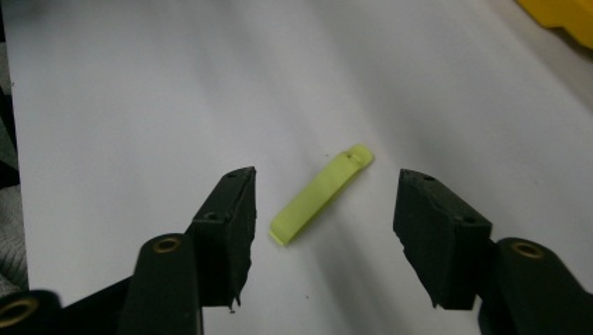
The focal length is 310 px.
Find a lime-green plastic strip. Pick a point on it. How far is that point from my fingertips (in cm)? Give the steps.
Where the fingertips would meet: at (320, 185), depth ≈ 11.2 cm
Lime-green plastic strip: at (339, 173), depth ≈ 15.0 cm
Ahead = object depth - fingertip depth = 15.0 - 11.2 = 3.8 cm
Right of the fingertips ≈ 1.2 cm
Down from the fingertips ≈ -0.3 cm
Distance = √(ahead² + right² + down²) = √(3.8² + 1.2² + (-0.3)²) = 4.0 cm
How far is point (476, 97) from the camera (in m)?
0.170
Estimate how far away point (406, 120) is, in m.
0.170
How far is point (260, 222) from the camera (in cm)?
16.0
